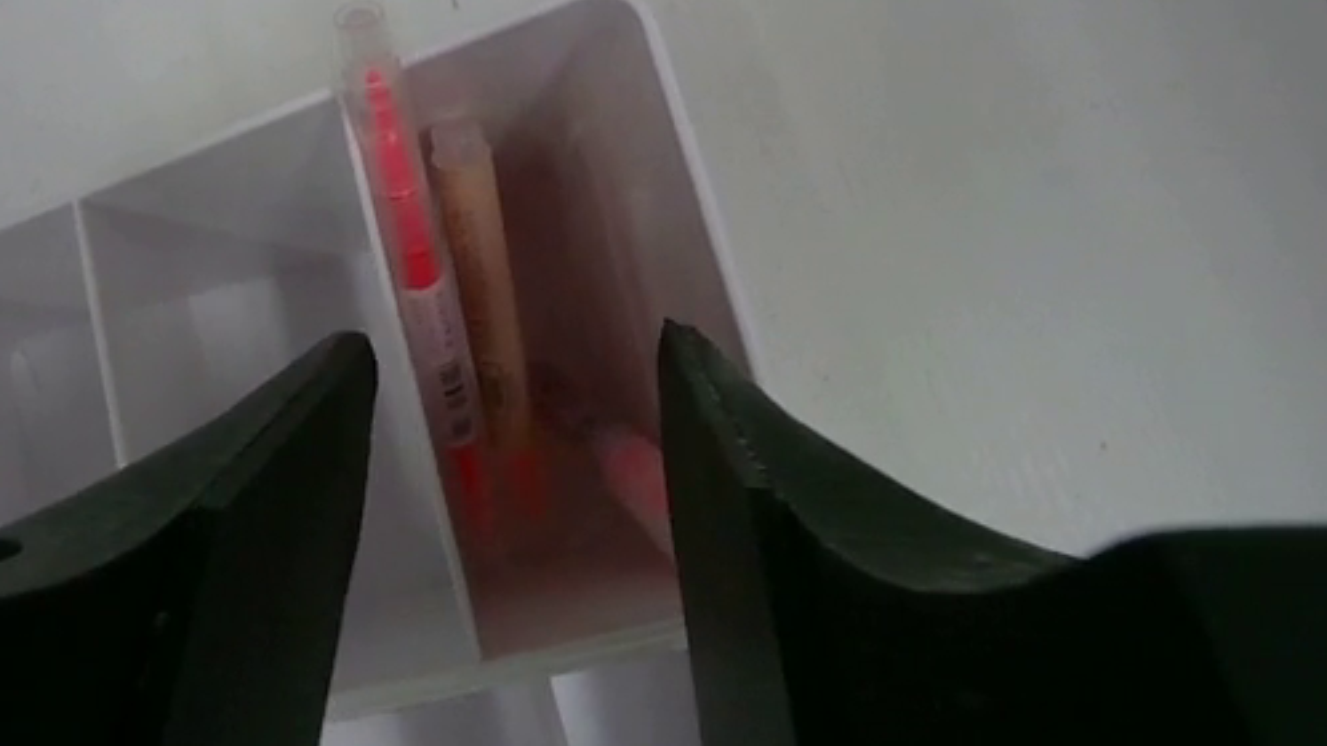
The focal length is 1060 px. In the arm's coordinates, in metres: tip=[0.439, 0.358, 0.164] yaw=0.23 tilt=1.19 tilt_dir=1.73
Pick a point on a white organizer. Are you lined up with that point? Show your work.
White organizer: at (51, 350)
Going straight down, the gripper lands at: (493, 387)
Offset right in the image ≈ -0.101 m
Offset up in the image ≈ 0.023 m
Image right, in the arm's axes = (cos(yaw), sin(yaw)) = (cos(0.23), sin(0.23)) = (0.974, 0.228)
Image up, in the arm's axes = (-sin(yaw), cos(yaw)) = (-0.228, 0.974)
Move = offset right * image right + offset up * image up = -0.101 * (0.974, 0.228) + 0.023 * (-0.228, 0.974) = (-0.104, -0.001) m
Target = tip + move = (0.439, 0.358) + (-0.104, -0.001) = (0.335, 0.357) m
Length of the move = sqrt((-0.104)^2 + (-0.001)^2) = 0.104 m
Lined up (within 0.02 m)? 0.104 >= 0.02, so no
